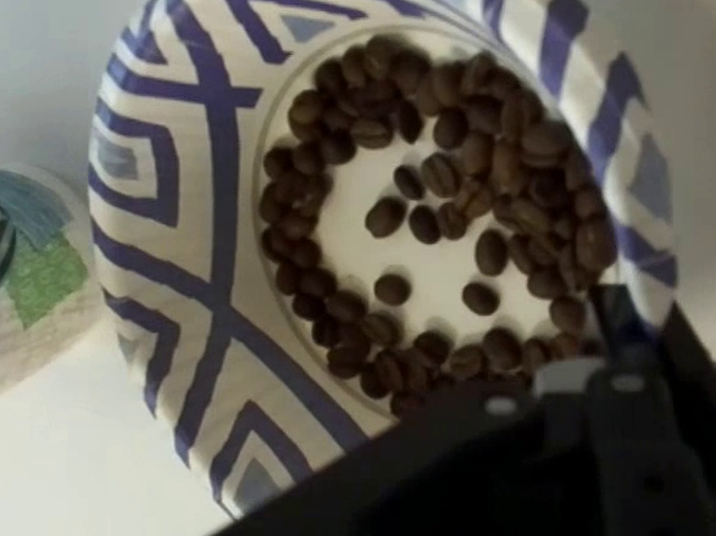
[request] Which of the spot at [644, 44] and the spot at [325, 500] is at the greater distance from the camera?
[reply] The spot at [644, 44].
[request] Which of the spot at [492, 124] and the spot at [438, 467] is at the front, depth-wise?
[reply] The spot at [438, 467].
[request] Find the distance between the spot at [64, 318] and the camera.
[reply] 262 mm.
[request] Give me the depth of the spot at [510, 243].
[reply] 187 mm.
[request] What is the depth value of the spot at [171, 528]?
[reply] 311 mm.
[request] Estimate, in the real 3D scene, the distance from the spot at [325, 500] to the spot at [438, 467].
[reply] 14 mm.
